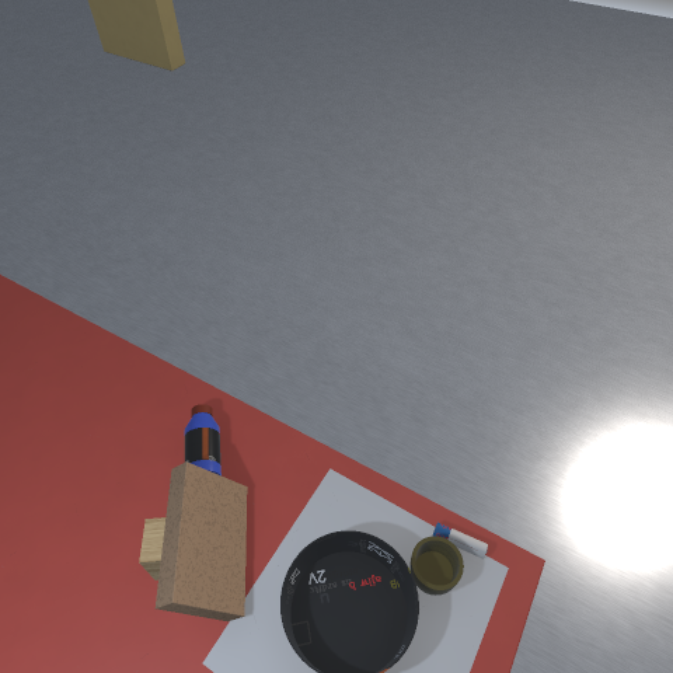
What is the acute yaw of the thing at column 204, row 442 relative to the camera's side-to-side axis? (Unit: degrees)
80
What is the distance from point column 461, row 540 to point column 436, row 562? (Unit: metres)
0.041
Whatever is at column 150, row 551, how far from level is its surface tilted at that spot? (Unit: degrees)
0
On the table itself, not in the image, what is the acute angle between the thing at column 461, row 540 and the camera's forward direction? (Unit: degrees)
65
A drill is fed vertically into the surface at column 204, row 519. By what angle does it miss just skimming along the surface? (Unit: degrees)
37
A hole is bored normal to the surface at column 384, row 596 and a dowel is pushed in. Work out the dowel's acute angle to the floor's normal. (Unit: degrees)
0
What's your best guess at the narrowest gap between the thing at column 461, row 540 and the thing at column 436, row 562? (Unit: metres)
0.009
